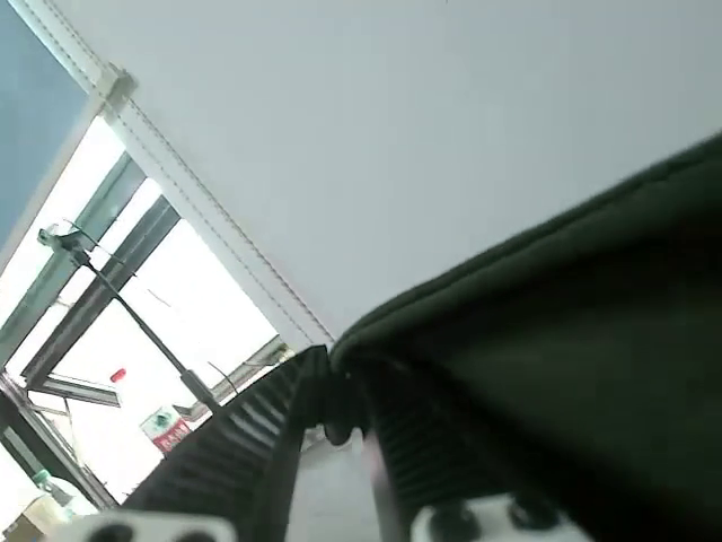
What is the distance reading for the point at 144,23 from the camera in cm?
57.7

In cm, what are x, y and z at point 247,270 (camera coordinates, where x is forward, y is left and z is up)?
(62.0, 13.5, 0.2)

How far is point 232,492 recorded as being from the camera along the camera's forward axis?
84 millimetres

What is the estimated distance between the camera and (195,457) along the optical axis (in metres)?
0.091

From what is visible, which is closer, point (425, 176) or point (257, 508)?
point (257, 508)

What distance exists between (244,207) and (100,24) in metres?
0.268

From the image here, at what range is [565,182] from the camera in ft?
1.569

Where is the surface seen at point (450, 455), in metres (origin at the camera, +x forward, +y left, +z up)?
(0.090, -0.016, -0.032)

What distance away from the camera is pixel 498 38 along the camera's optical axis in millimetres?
464

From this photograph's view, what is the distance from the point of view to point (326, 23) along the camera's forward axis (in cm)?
51.2

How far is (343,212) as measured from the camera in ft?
1.858

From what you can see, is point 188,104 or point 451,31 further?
point 188,104

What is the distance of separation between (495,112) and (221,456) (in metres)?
0.460

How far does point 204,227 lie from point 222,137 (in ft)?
0.361

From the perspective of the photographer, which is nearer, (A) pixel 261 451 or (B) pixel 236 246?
(A) pixel 261 451

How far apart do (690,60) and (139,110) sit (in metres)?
0.568

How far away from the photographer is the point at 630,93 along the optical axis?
17.29 inches

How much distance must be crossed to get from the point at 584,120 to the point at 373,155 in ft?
0.664

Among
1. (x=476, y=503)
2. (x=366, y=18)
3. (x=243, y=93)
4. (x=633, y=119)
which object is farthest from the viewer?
(x=243, y=93)

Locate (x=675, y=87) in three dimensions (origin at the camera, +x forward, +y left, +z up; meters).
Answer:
(0.426, -0.264, 0.154)

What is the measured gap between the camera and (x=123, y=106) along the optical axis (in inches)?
23.94

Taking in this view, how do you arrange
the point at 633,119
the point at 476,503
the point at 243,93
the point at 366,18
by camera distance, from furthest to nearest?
the point at 243,93, the point at 366,18, the point at 633,119, the point at 476,503

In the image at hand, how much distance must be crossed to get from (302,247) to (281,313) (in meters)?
0.089
